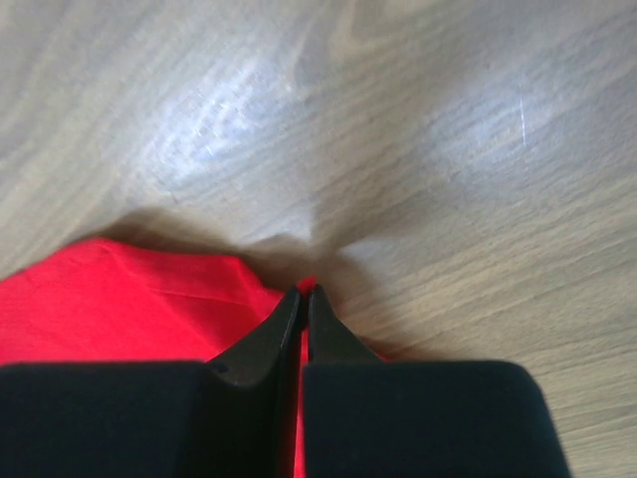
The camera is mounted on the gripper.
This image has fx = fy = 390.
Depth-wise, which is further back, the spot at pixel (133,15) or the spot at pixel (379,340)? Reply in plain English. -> The spot at pixel (379,340) lies farther out.
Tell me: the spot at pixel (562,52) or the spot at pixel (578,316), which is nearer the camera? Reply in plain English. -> The spot at pixel (562,52) sits closer.
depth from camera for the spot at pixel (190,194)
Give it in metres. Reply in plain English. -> Its depth is about 0.158 meters.
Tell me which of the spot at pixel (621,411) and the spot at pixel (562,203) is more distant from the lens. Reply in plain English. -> The spot at pixel (621,411), by depth.
